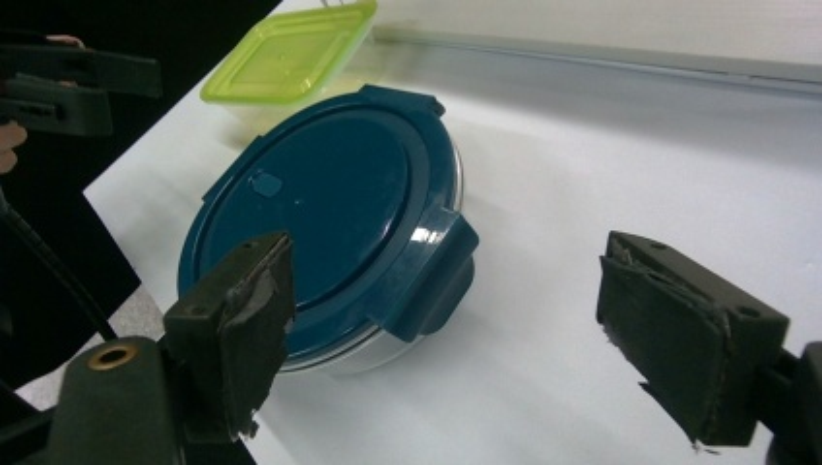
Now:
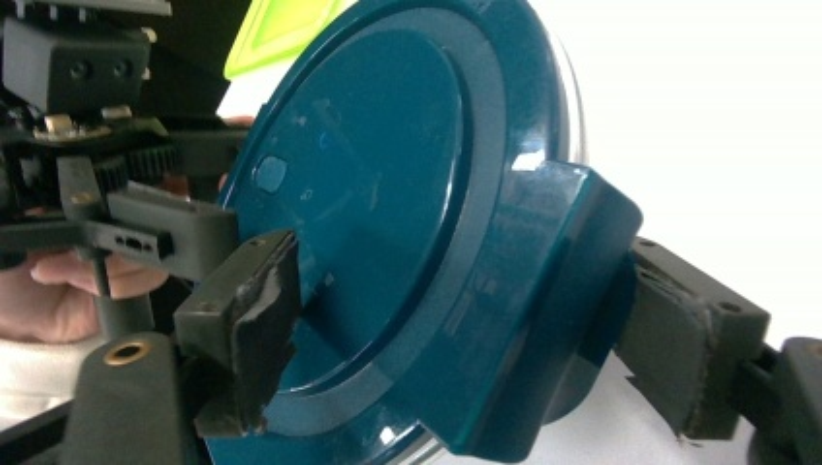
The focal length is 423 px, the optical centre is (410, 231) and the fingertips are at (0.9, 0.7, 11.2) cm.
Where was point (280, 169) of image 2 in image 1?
[276, 183]
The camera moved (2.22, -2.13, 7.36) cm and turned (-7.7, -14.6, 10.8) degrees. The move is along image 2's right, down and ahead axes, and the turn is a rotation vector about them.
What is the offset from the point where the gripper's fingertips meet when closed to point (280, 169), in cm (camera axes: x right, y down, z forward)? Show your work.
In image 1: (276, 183)
Lens distortion: small
With the camera's turn undone = (276, 183) rotated by (7.7, 14.6, -10.8) degrees = (374, 144)
Disparity in x = 374 − 280 = 94 px
Pixels from centre = 374 − 410 = -36 px
Depth = (focal length × move right − pixels from centre × move ahead) ÷ disparity = (423 × 2.22 − (-36) × 7.36) ÷ 94 = (939.06 − (-264.96)) ÷ 94 = 1204.02 ÷ 94 = 12.8 cm
Right of the camera = (x − centre x) × depth ÷ focal length = (280 − 410) × 12.8 ÷ 423 = -3.9 cm
Down from the camera = (y − centre y) × depth ÷ focal length = (169 − 231) × 12.8 ÷ 423 = -1.9 cm
Offset = (right, down, depth) − fingertips = (-3.9, -1.9, 12.8) − (0.9, 0.7, 11.2) = (-4.8, -2.6, 1.6) cm
Between the fingers? no
